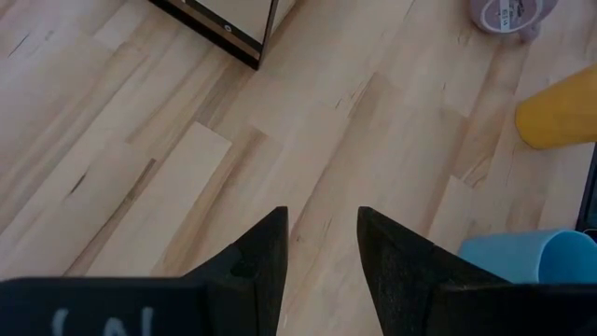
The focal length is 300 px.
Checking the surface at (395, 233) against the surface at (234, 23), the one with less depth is the surface at (395, 233).
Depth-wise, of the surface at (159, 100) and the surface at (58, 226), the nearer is the surface at (58, 226).
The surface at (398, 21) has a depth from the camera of 37.5 cm.
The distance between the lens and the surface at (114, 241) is 25.6 cm.
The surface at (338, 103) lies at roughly 33.3 cm from the camera.
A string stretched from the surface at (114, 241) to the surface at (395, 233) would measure 25.7 cm.
